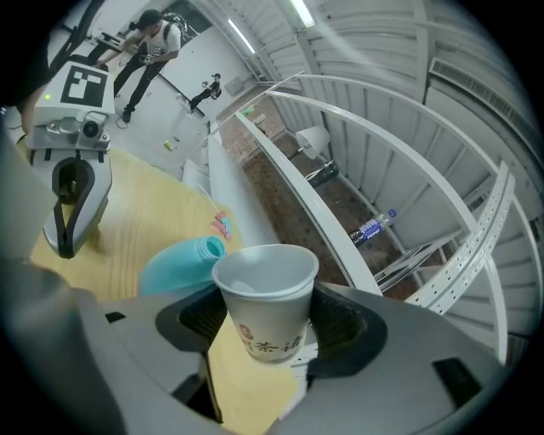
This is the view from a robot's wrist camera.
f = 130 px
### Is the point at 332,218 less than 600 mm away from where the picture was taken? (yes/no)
Yes.

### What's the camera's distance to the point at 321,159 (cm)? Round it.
About 117 cm.

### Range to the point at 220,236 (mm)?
About 348 mm.

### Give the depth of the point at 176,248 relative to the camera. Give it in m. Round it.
About 0.11 m.

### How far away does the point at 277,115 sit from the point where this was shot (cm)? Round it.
About 196 cm.

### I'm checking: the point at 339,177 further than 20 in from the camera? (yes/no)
Yes.

